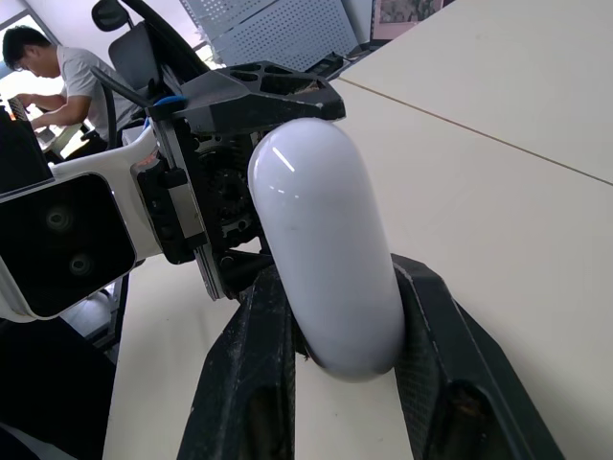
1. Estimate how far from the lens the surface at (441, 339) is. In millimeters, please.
Estimated at 61 millimeters.
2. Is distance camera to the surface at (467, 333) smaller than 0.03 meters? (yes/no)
no
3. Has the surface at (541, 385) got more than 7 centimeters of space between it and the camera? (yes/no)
yes
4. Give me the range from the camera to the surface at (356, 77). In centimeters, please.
It's 64.4 centimeters away.
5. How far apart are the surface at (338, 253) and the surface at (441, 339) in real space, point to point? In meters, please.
I get 0.022 meters.
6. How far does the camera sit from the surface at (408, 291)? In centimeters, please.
About 6.8 centimeters from the camera.
